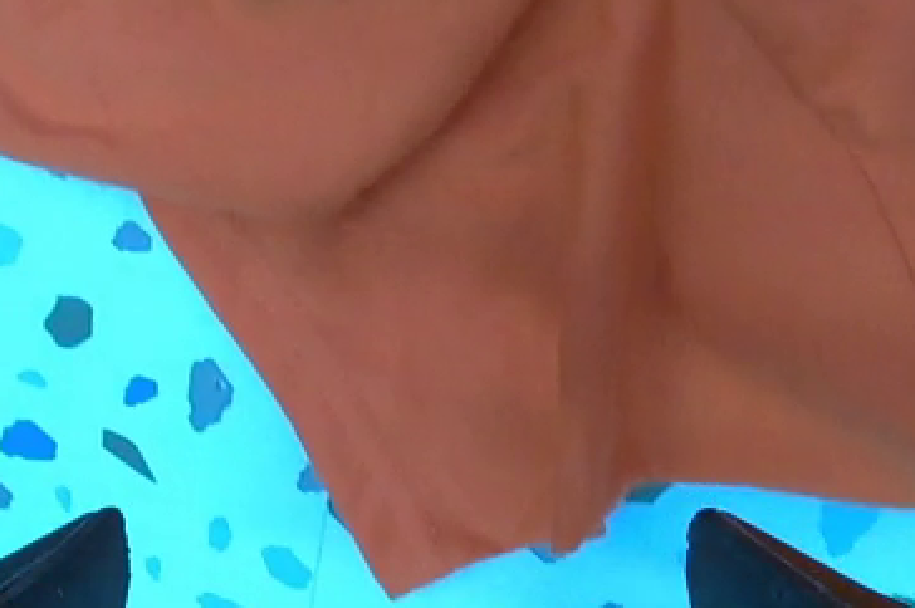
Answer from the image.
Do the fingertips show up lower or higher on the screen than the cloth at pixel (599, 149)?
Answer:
The fingertips are lower in the 2D image.
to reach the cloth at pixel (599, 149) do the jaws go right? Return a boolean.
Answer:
true
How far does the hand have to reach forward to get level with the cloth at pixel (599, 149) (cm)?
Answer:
Along the tool axis, the cloth at pixel (599, 149) sits beyond the tool tip by 8 centimeters.
